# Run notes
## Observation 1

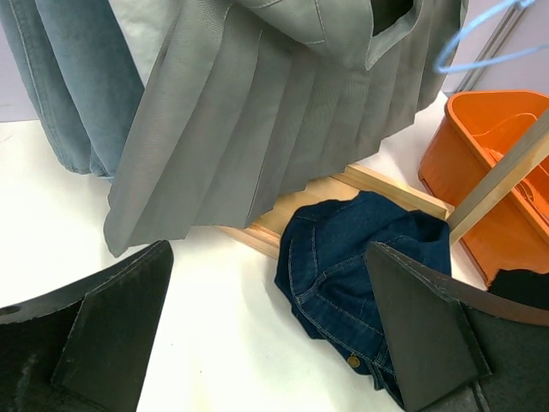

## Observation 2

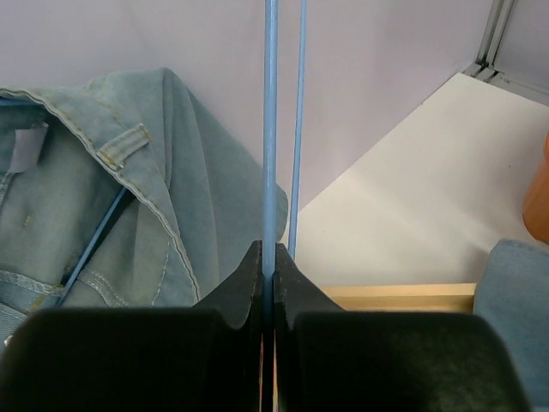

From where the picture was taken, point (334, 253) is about 57 centimeters away.
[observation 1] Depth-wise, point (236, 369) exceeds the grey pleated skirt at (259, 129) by 7 centimeters.
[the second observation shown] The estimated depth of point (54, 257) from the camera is 22 centimeters.
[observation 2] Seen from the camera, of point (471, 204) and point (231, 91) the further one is point (471, 204).
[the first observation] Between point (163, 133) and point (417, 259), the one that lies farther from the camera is point (417, 259).
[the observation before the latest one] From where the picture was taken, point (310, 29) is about 26 centimeters away.
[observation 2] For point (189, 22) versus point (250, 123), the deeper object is point (250, 123).
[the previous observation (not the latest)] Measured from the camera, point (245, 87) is 31 centimeters away.
